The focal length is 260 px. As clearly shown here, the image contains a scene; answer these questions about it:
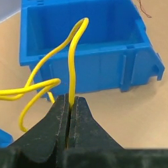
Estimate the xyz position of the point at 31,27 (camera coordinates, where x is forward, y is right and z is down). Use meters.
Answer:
(0.481, -0.099, -0.106)

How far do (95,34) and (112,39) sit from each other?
44 mm

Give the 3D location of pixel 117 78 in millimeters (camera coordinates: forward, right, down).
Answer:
(460, 59, -9)

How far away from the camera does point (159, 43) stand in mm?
561

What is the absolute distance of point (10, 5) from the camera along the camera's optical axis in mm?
631

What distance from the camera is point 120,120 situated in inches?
17.53

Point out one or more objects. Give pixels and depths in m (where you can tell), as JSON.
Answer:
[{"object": "yellow cable", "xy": [72, 51]}, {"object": "two-compartment bin", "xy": [87, 42], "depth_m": 0.559}]

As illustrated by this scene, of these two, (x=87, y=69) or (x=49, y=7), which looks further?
(x=49, y=7)

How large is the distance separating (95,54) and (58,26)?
0.511 feet

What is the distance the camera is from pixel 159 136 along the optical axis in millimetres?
425

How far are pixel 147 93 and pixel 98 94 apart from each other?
89 mm

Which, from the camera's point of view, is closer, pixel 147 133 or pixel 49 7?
pixel 147 133

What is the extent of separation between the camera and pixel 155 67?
44.6cm

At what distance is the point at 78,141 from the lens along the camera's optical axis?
82mm

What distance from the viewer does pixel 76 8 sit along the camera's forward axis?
19.27 inches

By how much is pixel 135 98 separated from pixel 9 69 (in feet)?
0.843

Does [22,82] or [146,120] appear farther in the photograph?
[22,82]

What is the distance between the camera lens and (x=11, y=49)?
563 millimetres
